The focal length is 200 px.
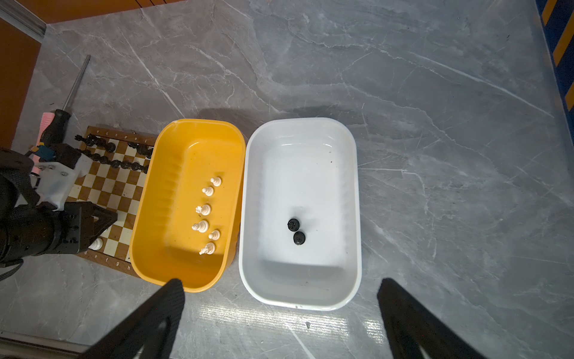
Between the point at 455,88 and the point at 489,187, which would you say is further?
the point at 455,88

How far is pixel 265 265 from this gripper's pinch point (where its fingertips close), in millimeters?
255

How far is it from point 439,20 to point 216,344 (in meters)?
0.658

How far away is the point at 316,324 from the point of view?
30.7cm

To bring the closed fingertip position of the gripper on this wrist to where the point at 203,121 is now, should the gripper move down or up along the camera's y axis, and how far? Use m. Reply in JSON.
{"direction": "up", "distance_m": 0.131}

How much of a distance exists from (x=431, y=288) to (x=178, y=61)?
2.036ft

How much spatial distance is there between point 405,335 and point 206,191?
0.340 m

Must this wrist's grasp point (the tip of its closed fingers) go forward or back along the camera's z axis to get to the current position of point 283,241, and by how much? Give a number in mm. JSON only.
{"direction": "forward", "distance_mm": 243}

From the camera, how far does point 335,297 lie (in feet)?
0.874

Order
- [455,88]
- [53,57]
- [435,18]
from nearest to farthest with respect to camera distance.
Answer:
[455,88] < [435,18] < [53,57]

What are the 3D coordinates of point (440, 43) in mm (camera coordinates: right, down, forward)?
(288, -218, 362)

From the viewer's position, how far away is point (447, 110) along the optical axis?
33.7 cm

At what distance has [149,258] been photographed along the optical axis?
331 mm

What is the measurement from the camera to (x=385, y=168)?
0.336 metres

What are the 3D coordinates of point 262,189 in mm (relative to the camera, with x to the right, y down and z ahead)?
(-31, 27, 355)

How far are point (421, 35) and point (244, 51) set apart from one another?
342 millimetres

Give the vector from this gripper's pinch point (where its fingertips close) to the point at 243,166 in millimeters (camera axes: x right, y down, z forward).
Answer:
(-55, -60, 216)

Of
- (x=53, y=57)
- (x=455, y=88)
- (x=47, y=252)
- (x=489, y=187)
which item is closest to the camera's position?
(x=47, y=252)

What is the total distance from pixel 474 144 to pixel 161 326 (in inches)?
17.31

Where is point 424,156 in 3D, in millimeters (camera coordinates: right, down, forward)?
(235, -26, 329)

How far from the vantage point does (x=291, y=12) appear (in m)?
0.432

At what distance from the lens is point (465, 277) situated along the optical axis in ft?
0.942

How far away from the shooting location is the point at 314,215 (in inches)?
13.28

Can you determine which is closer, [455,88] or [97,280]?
[455,88]

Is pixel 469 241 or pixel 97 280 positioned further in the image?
pixel 97 280

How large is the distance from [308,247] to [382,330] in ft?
0.486

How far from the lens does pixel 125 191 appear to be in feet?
1.299
